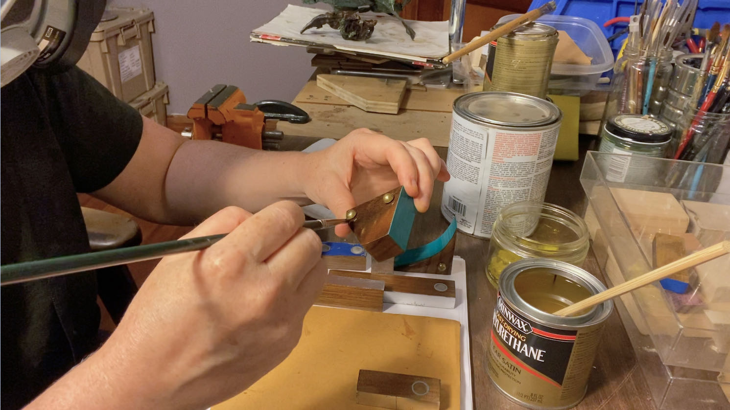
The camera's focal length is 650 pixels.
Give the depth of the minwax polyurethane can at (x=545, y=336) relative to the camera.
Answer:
I'd estimate 43.0 centimeters.
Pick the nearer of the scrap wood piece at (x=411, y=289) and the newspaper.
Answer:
The scrap wood piece is closer.
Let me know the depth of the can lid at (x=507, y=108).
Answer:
59.7 centimeters or so.
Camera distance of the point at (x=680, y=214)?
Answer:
Estimated at 57.2 centimeters.
